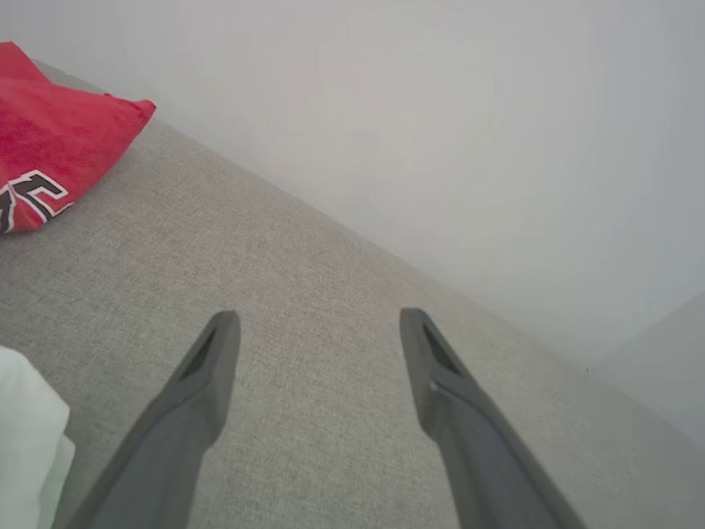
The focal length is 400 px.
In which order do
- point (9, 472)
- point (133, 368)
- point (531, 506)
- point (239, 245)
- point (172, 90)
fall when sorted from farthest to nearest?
point (172, 90) > point (239, 245) > point (133, 368) > point (9, 472) > point (531, 506)

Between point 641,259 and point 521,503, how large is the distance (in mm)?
745

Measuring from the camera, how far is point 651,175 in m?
0.586

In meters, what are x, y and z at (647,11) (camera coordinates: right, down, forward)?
(0.341, -0.294, 0.478)

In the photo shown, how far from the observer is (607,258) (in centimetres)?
66.0

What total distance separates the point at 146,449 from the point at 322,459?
164mm

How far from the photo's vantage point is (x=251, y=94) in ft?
1.761

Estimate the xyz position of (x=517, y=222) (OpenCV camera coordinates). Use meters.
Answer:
(0.249, -0.064, 0.629)

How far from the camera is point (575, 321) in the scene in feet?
2.397

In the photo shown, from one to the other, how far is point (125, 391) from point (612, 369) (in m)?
0.976

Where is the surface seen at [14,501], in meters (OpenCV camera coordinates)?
(-0.119, 0.083, 0.125)

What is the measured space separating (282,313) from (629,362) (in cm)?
88.6

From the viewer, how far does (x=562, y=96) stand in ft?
1.732

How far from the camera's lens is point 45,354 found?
170 mm

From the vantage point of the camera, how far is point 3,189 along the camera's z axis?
0.169m

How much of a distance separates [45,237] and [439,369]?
0.234 meters

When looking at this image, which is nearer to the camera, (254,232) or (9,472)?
(9,472)

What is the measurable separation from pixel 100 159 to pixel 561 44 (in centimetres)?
51.7

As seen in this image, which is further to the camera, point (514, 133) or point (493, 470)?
point (514, 133)

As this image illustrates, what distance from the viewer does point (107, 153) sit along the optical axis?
0.798 ft

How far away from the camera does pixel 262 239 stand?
32.3 cm

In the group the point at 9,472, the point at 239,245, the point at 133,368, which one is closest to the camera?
the point at 9,472

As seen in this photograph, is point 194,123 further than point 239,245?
Yes
